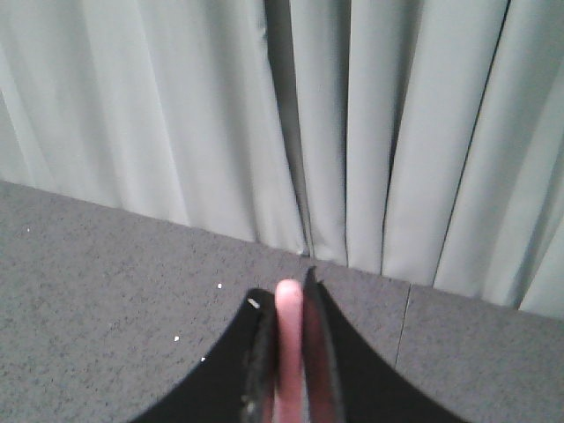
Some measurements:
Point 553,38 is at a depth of 41 cm.
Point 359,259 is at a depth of 62 cm.
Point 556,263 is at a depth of 52 cm.
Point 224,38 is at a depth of 53 cm.
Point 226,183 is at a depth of 63 cm.
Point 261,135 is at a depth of 59 cm.
